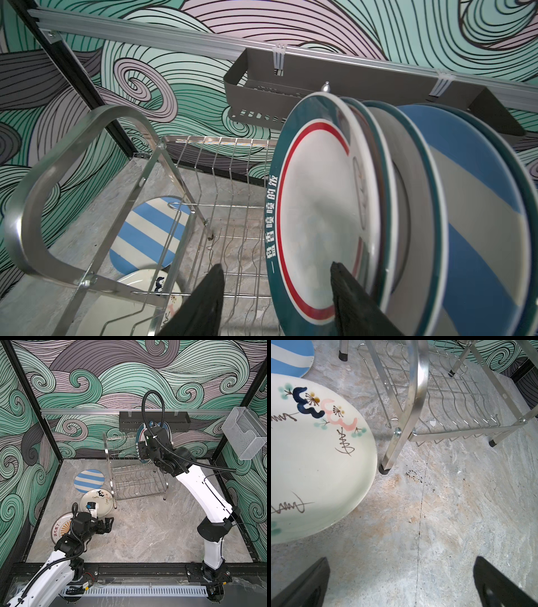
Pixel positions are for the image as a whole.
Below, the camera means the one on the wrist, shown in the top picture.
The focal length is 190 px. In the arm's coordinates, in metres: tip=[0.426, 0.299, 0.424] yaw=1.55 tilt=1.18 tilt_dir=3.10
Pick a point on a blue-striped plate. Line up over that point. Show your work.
Blue-striped plate: at (479, 217)
Where the gripper would land: (265, 325)
Gap right in the image ≈ 0.110 m
Gap up in the image ≈ 0.021 m
Image right, in the arm's axes = (cos(yaw), sin(yaw)) = (cos(1.55), sin(1.55)) = (0.021, 1.000)
Image up, in the arm's axes = (-sin(yaw), cos(yaw)) = (-1.000, 0.021)
Move = gap right × image right + gap up × image up = 0.110 × (0.021, 1.000) + 0.021 × (-1.000, 0.021) = (-0.019, 0.110) m
New position = tip + move = (0.426, 0.299) + (-0.019, 0.110) = (0.407, 0.409) m
Length of the move = √((-0.019)² + 0.110²) = 0.112 m
Already lined up (within 0.02 m)? 0.112 ≥ 0.02, so no
